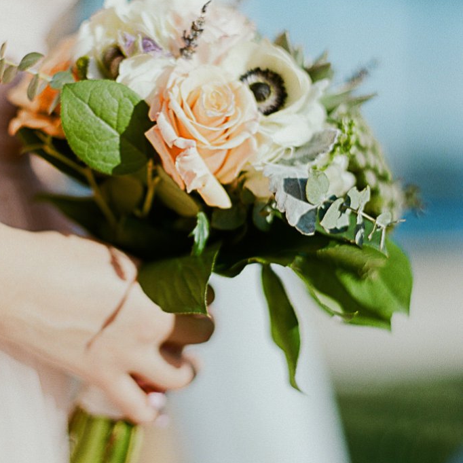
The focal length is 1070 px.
The bridal bouquet seen at (211, 170) has a width of 0.221 m.
For the peach rose seen at (204, 128), the width is 0.069 m.
The peach rose seen at (204, 128) sits 0.518 m from the camera.
